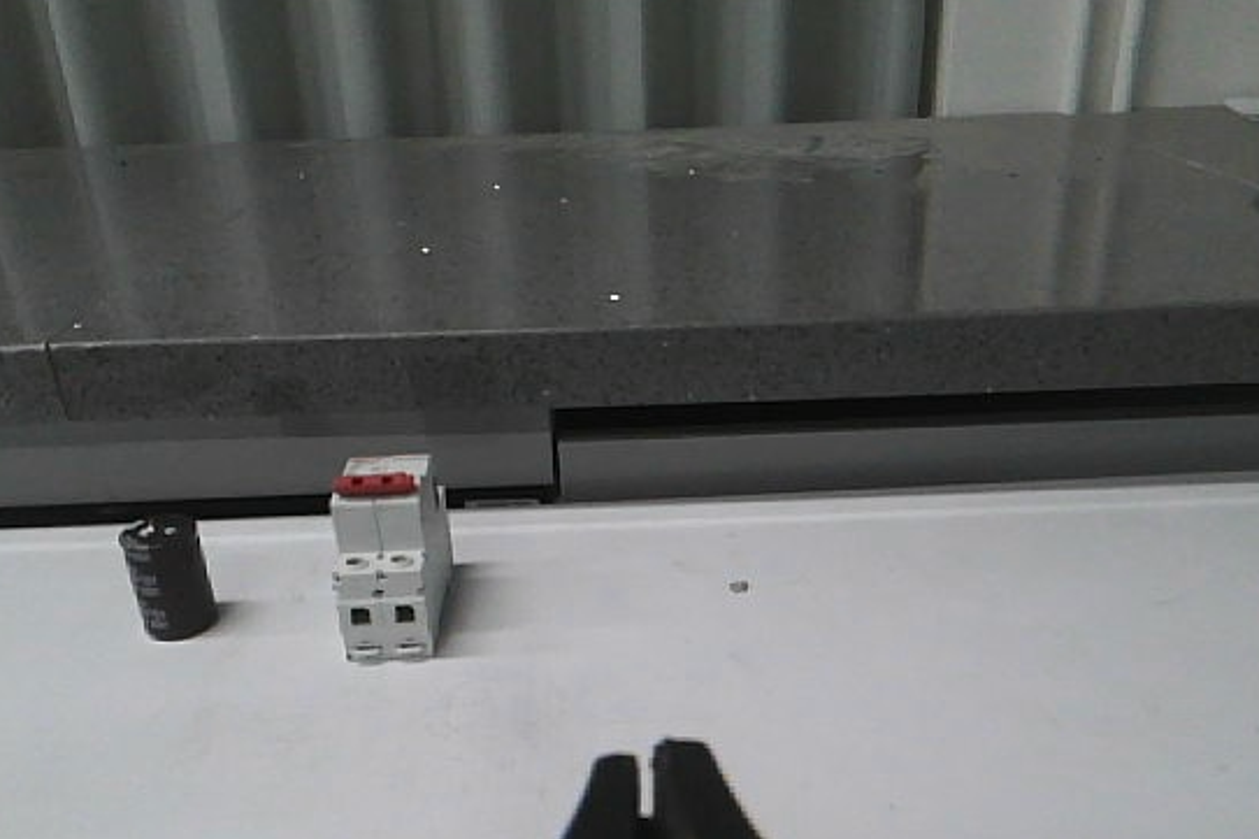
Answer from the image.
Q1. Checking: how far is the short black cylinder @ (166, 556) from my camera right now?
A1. 47.0cm

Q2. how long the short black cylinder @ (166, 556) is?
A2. 5.3cm

